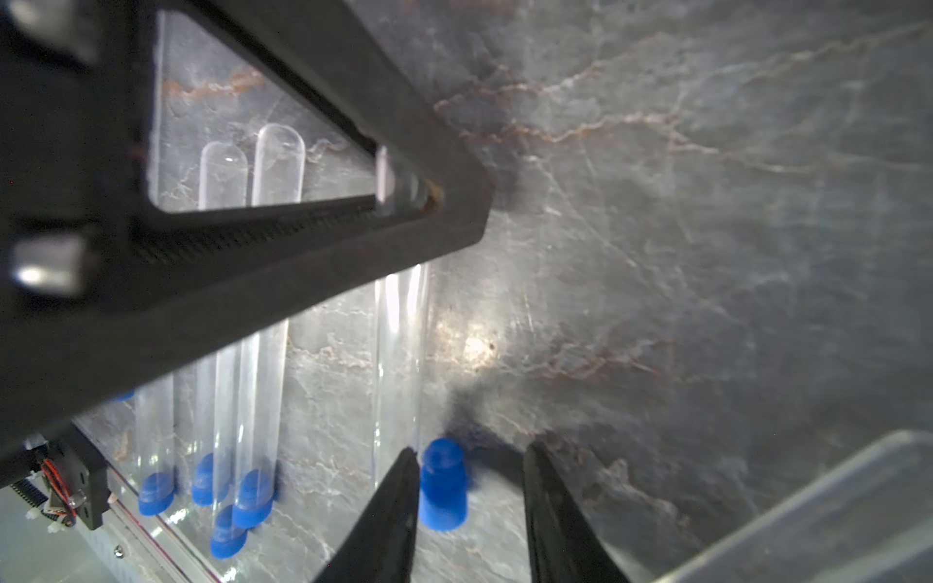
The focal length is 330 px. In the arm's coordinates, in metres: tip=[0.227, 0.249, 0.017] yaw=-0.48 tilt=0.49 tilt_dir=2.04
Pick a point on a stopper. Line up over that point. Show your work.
Stopper: pixel (442, 484)
Spot straight below the gripper: (482, 450)
Error right in the picture ≈ -0.009 m
Error up in the picture ≈ -0.007 m
Picture right, in the arm's axes = (cos(yaw), sin(yaw)) = (cos(-0.48), sin(-0.48)) = (0.887, -0.462)
Picture up, in the arm's axes = (-sin(yaw), cos(yaw)) = (0.462, 0.887)
Move = error right × picture right + error up × picture up = -0.009 × (0.887, -0.462) + (-0.007) × (0.462, 0.887) = (-0.011, -0.002) m
New position = tip + move = (0.227, 0.249) + (-0.011, -0.002) = (0.216, 0.247) m
Distance to move = √((-0.011)² + (-0.002)²) = 0.011 m
Lined up to begin with (within 0.02 m)? 0.011 < 0.02, so yes
